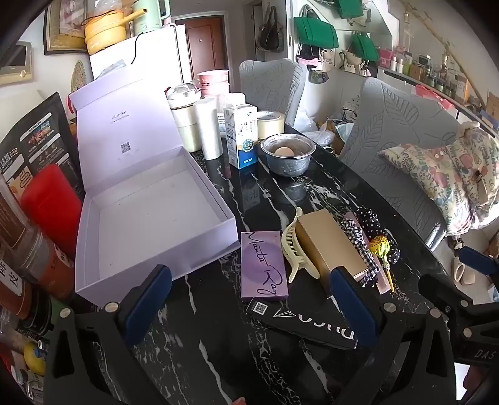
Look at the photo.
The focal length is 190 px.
[request] Reading the picture as a north-up map, is the purple palette at pixel (263,264) further south than the tape roll at pixel (271,123)?
[reply] yes
[request] Which vertical rule-of-thirds line is the gold box at pixel (327,246) farther from: left or right?
[reply] left
